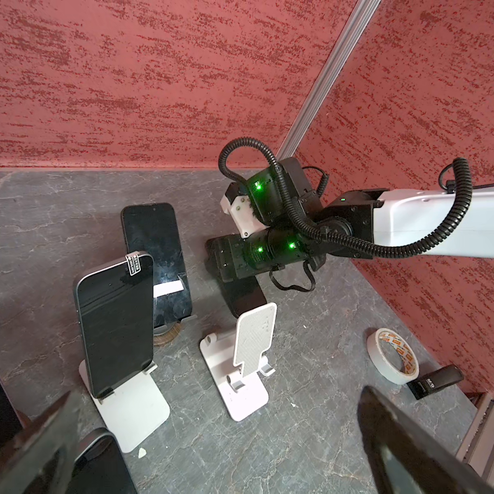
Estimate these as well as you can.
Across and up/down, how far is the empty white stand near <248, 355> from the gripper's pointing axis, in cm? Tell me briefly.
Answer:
Move the gripper 3.9 cm right and 18.7 cm down.
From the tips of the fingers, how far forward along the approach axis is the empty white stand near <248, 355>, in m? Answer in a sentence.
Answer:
The along-axis distance from the fingertips to the empty white stand near <248, 355> works out to 0.195 m.
